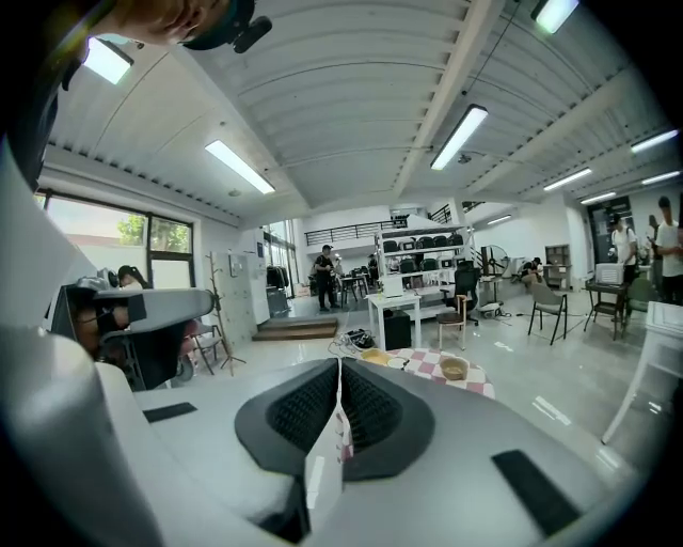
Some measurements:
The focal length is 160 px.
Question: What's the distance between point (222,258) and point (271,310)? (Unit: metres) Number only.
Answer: 1.90

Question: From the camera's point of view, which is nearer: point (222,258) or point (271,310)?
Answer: point (222,258)

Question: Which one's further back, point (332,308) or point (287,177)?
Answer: point (332,308)

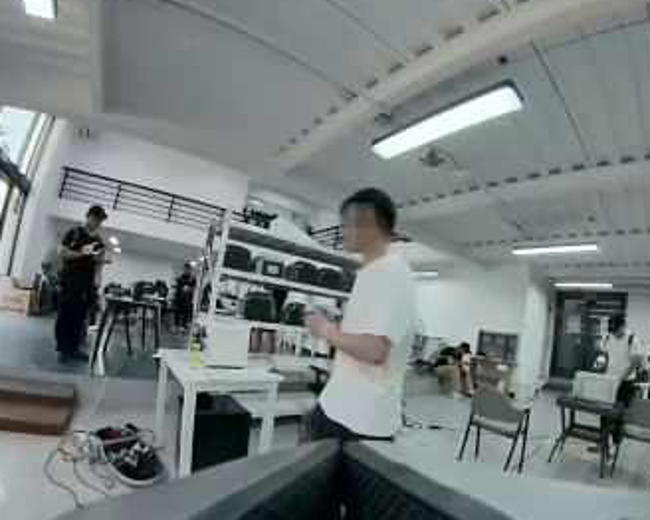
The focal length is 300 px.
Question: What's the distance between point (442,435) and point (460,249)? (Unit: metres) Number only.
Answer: 3.22

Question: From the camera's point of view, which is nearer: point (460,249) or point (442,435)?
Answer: point (442,435)

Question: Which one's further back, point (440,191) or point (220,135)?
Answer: point (440,191)

